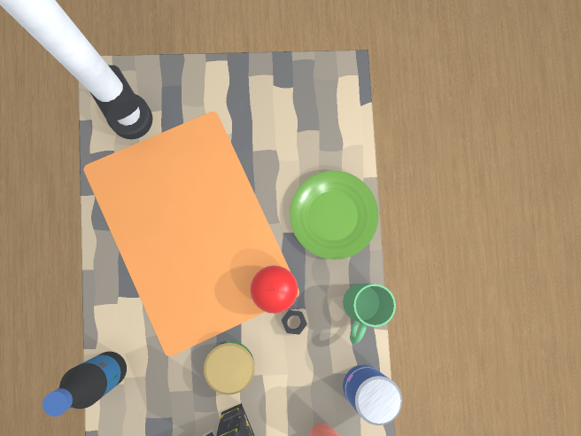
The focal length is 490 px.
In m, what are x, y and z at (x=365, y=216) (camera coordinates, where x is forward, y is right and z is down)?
(0.875, 0.134, -0.002)

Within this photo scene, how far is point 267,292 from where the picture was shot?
781mm

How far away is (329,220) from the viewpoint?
0.875m

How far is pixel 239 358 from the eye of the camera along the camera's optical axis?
0.802 m

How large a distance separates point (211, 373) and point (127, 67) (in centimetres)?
55.9

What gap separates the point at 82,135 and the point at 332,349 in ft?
1.908

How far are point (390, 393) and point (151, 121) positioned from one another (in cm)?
60.7

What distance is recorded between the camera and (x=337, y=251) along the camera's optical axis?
86.0 cm

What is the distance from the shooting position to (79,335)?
156.5 cm

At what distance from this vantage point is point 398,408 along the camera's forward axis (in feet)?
2.428

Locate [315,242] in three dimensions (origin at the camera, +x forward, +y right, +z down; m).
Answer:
(0.861, 0.045, 0.044)

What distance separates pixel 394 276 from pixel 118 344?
1.074 m

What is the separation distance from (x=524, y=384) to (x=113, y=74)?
1631mm

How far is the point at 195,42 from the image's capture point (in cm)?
171.9

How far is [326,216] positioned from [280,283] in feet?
0.532

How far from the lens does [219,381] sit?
2.607 feet

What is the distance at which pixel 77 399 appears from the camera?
62.4 centimetres

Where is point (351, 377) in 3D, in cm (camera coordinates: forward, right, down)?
(80.8, 10.2, 26.7)
